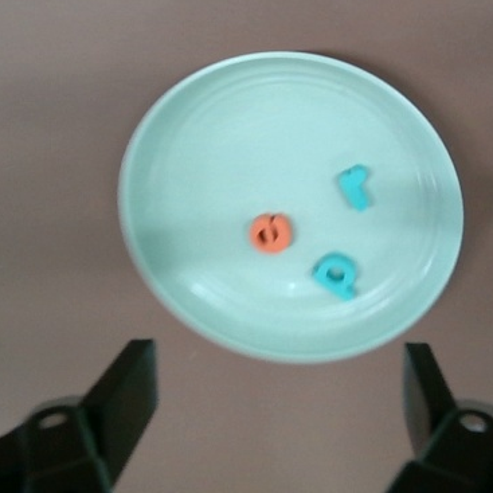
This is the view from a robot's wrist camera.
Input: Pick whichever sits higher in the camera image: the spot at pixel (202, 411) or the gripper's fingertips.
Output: The gripper's fingertips are higher in the camera image.
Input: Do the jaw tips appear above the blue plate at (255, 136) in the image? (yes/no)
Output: No.
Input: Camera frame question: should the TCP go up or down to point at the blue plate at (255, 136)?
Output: In the wrist camera image, pointing straight at the blue plate requires the gripper to move up.
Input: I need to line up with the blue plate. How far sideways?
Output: Lining my fingers up with the blue plate takes a sideways move of 24 mm left.
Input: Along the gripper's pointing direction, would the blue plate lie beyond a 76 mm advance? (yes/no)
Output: yes
